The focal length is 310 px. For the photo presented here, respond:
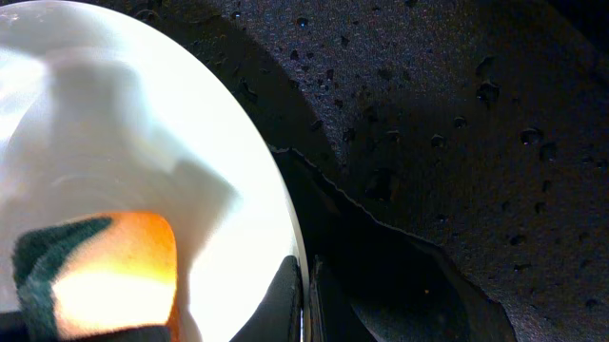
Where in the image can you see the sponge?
[105, 266]

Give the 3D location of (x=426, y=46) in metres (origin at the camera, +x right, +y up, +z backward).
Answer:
(0.037, 0.036, -0.090)

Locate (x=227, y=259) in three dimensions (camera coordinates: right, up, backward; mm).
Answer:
(-26, -32, -109)

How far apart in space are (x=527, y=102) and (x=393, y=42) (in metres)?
0.041

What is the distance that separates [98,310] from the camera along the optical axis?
95mm

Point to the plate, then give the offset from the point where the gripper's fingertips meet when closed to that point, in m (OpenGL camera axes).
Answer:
[125,113], offset (-0.066, 0.056, -0.020)

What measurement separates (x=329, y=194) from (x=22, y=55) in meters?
0.130

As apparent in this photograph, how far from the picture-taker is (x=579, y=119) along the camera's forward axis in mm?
82

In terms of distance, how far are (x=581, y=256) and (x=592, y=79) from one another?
1.88 inches

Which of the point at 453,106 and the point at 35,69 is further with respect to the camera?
the point at 35,69

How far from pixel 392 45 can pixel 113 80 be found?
100 millimetres

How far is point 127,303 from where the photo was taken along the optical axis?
0.323 ft

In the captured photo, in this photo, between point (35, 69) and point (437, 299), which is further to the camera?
point (35, 69)

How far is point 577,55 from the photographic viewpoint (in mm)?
81

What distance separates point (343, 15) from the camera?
0.096 m

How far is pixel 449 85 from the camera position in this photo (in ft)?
0.294

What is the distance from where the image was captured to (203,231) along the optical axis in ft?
0.364

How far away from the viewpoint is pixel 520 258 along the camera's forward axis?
0.088 meters
